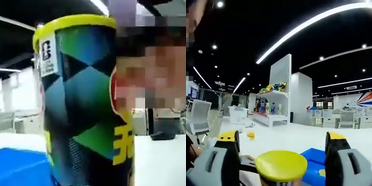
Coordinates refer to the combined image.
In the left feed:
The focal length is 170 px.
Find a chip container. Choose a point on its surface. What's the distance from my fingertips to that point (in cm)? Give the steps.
Where the fingertips would meet: pixel (67, 178), depth ≈ 12.4 cm
Chip container: pixel (85, 143), depth ≈ 9.7 cm
Ahead = object depth − fingertip depth = 9.7 − 12.4 = -2.7 cm
Right of the fingertips ≈ 1.1 cm
Down from the fingertips ≈ -3.3 cm
Distance = √(ahead² + right² + down²) = √((-2.7)² + 1.1² + (-3.3)²) = 4.4 cm
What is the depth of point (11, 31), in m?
3.491
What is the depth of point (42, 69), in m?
0.108
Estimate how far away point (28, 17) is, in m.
3.039
